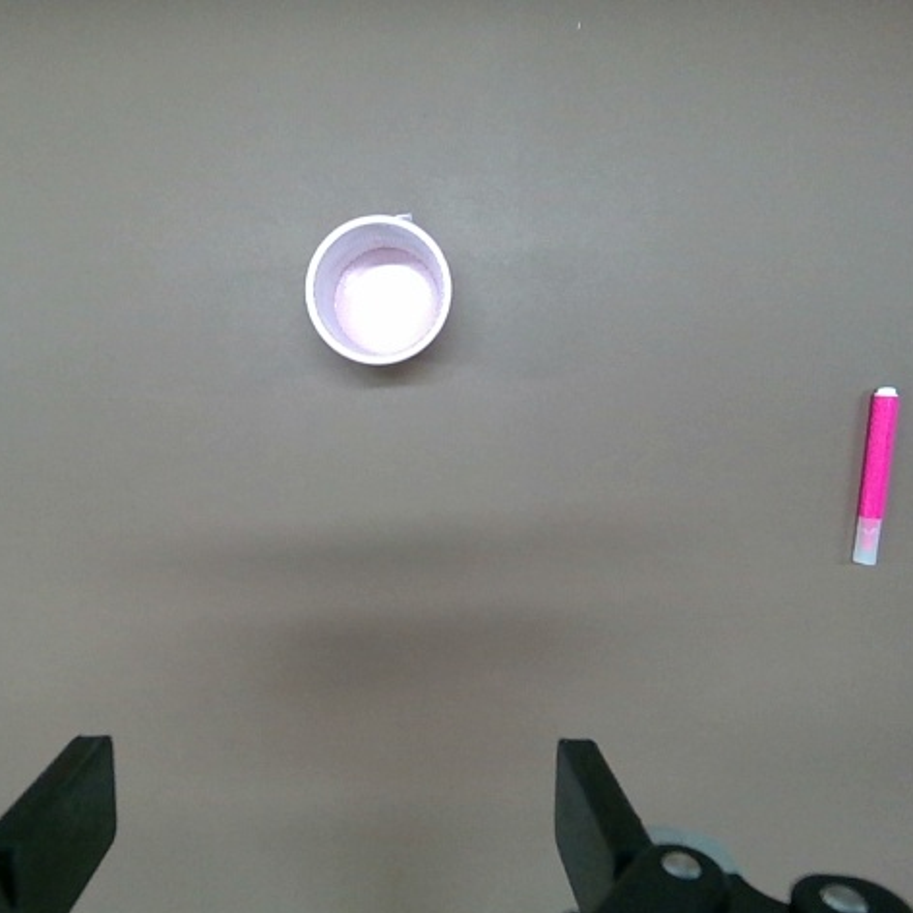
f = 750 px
Is the pink cup at x=380, y=291 less than 60 centimetres away from the gripper tips or not? (yes/no)
Yes.
